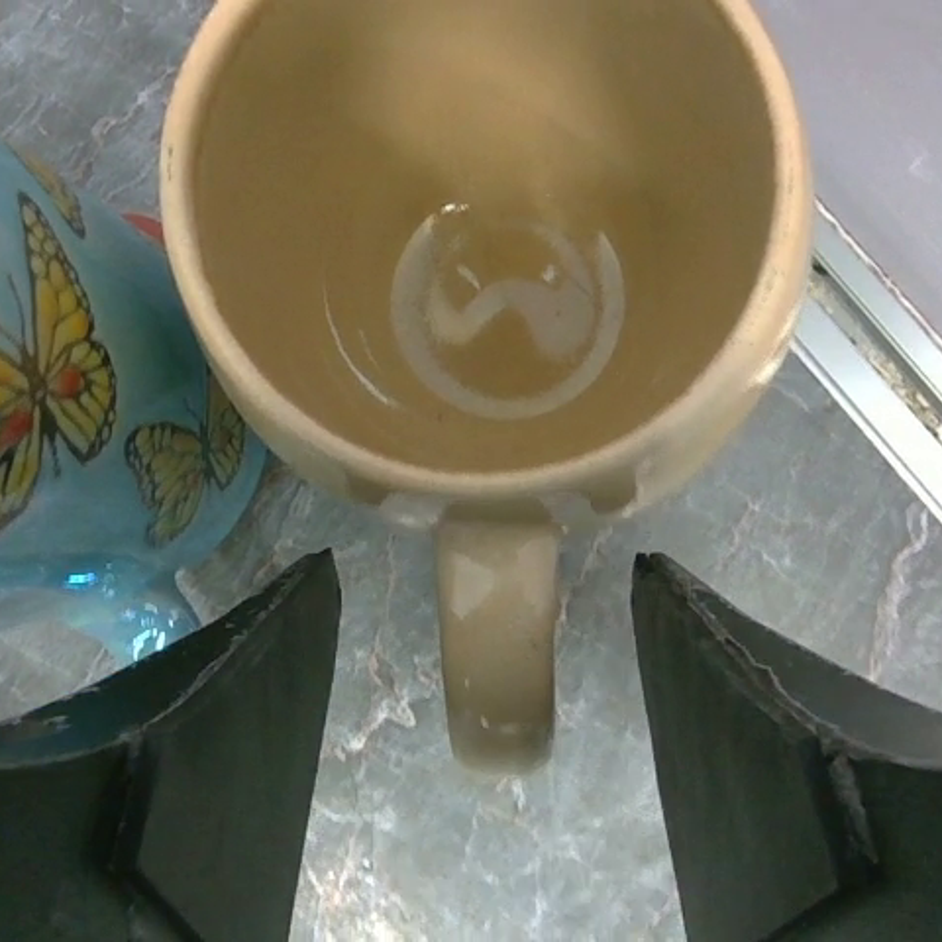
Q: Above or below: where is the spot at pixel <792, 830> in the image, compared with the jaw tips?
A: Below
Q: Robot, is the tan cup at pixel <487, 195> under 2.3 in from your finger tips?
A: No
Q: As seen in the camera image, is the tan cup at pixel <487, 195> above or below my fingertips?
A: Above
